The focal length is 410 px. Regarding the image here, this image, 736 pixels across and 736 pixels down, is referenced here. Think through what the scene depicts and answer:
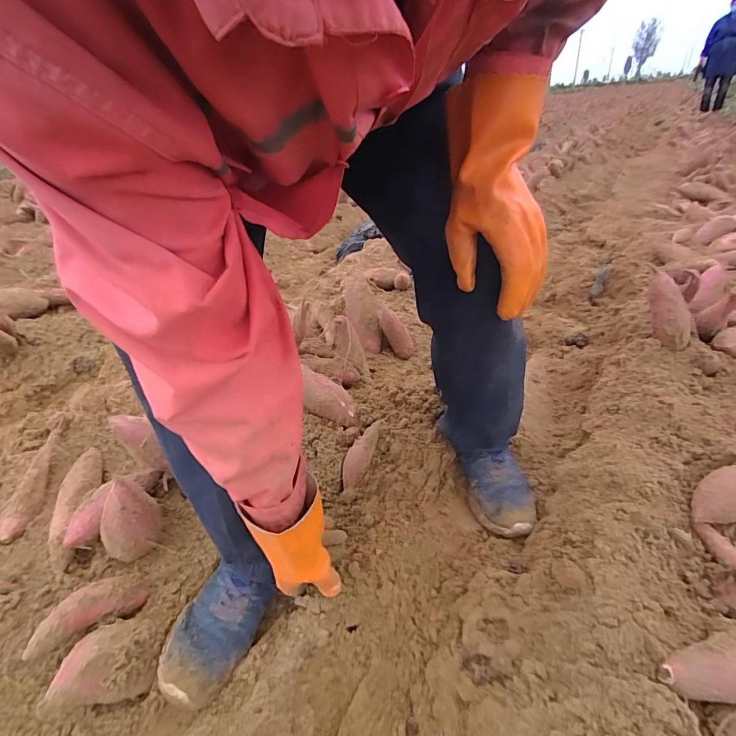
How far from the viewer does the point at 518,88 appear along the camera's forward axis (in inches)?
14.99

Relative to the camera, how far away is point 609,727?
341 mm

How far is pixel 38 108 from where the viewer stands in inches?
6.19

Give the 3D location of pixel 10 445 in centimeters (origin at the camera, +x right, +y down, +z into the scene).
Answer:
(-68.5, 14.8, 78.6)

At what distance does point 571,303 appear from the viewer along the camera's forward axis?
4.073ft

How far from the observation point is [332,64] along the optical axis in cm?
21.0

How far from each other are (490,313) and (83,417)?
2.589ft

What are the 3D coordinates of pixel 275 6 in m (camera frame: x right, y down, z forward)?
(-0.034, -0.132, 0.150)

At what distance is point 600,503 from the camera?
551mm

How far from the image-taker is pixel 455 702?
413mm

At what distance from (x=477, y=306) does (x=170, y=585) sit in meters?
0.58

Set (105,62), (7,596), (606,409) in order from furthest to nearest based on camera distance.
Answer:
(606,409)
(7,596)
(105,62)

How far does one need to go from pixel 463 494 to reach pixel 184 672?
1.482ft

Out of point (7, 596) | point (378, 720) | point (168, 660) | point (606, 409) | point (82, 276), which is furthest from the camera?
point (606, 409)

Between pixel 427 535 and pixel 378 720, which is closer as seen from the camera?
pixel 378 720

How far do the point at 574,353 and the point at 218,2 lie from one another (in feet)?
3.20

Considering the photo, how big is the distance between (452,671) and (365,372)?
0.62 metres

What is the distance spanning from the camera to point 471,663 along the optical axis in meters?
0.42

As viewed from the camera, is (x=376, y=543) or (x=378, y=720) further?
(x=376, y=543)

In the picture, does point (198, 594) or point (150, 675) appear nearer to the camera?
point (150, 675)

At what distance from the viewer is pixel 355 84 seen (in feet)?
0.71

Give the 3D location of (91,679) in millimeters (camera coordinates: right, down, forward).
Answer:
(-313, 352, 464)

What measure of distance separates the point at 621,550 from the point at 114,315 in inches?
22.52
